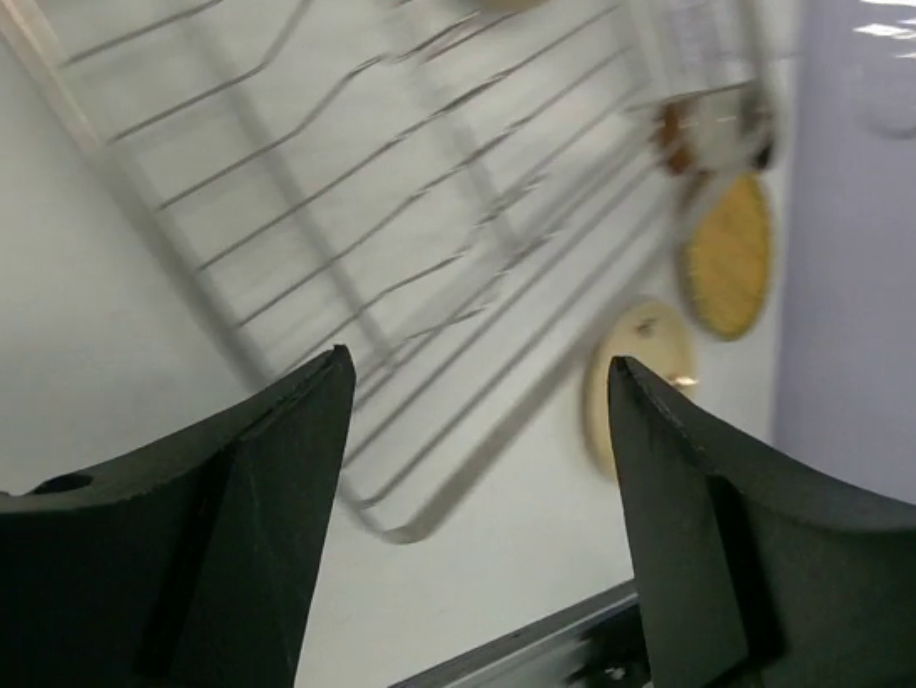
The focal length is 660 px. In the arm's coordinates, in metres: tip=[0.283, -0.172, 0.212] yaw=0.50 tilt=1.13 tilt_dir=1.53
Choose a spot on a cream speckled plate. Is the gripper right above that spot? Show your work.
Cream speckled plate: pixel (651, 333)
Where the gripper would land: (158, 328)
Error right in the image ≈ 0.391 m
Error up in the image ≈ -0.015 m
Image right, in the arm's axes = (cos(yaw), sin(yaw)) = (cos(0.50), sin(0.50)) = (0.878, 0.479)
Image up, in the arm's axes = (-sin(yaw), cos(yaw)) = (-0.479, 0.878)
Move = error right × image right + error up × image up = 0.391 × (0.878, 0.479) + (-0.015) × (-0.479, 0.878) = (0.350, 0.174) m
Target = tip + move = (0.283, -0.172) + (0.350, 0.174) = (0.633, 0.002) m
Length of the move = √(0.350² + 0.174²) = 0.391 m
Lined up (within 0.02 m)? 0.391 ≥ 0.02, so no
